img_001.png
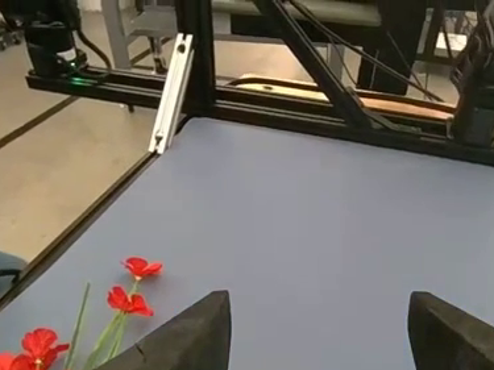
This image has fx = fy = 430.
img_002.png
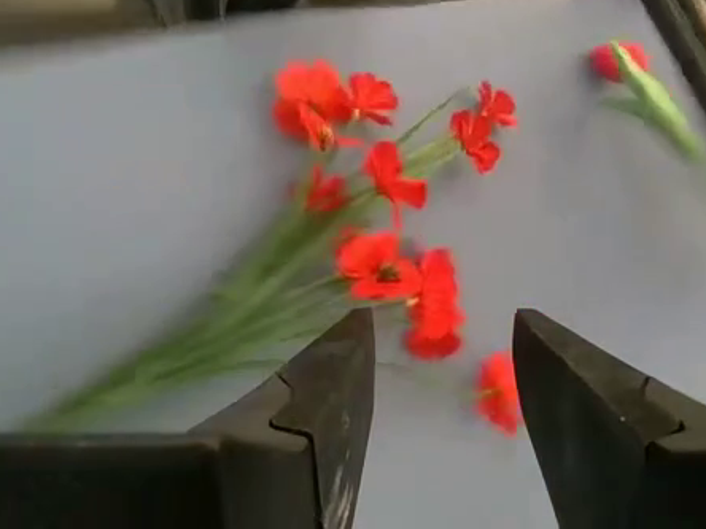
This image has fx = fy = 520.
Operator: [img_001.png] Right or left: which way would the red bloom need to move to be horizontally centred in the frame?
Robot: Right.
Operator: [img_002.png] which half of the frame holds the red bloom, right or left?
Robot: Right.
